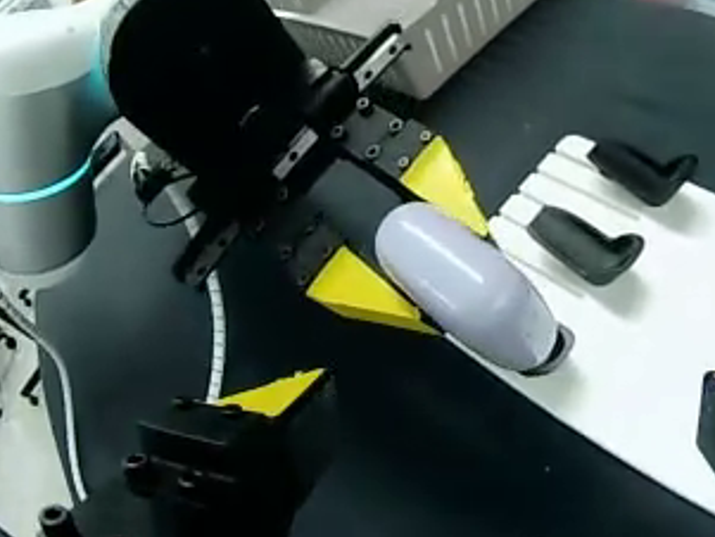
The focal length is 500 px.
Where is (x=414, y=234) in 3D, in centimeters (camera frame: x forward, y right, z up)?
(12.6, 1.4, 0.9)

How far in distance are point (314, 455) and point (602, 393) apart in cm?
17.8

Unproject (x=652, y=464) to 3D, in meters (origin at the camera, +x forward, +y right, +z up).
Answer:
(0.193, 0.128, -0.098)

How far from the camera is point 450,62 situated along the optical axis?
404 mm

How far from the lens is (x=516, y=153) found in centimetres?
33.4

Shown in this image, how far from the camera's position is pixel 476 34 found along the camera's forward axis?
404 millimetres

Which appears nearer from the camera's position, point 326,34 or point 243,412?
point 243,412

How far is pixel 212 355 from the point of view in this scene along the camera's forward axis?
0.377m

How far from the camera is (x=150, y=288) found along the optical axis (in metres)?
0.462

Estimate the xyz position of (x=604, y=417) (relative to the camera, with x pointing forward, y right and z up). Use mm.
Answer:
(216, 114, -77)

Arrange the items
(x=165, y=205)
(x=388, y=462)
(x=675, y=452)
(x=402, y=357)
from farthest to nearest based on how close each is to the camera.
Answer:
(x=165, y=205) > (x=402, y=357) > (x=388, y=462) > (x=675, y=452)

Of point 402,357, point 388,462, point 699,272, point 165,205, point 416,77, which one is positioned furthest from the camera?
point 165,205

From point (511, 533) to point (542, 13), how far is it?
0.438 m

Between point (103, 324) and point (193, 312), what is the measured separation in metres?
0.146

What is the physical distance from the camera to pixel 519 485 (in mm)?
228

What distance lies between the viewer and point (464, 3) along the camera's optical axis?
1.226 feet

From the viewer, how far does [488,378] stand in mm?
264

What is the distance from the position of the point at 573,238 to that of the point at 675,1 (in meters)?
0.454

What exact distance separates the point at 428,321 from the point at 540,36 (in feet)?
1.190

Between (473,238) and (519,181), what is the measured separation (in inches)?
8.56

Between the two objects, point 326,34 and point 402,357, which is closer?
point 402,357

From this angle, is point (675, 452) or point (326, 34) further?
point (326, 34)

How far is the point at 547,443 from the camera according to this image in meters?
0.231
